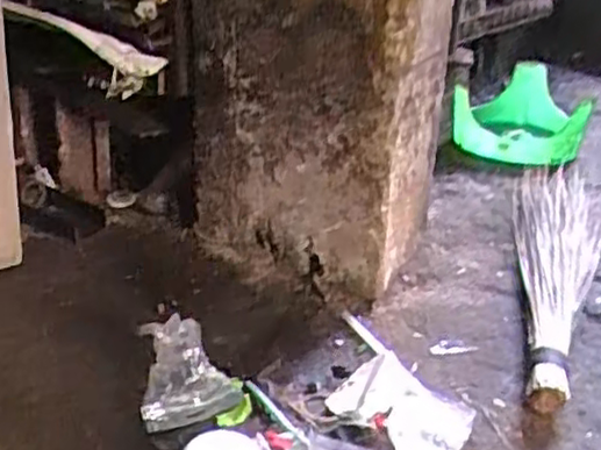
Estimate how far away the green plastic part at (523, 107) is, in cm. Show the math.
Opposite edges: (452, 113), (592, 113)
Actual span ≈ 26.9 cm
Span in the image = 592 - 452 = 140 px
Focal length ≈ 840 px
Depth = focal length · actual span / span in the image = 840 · 26.9 / 140 = 161.4 cm
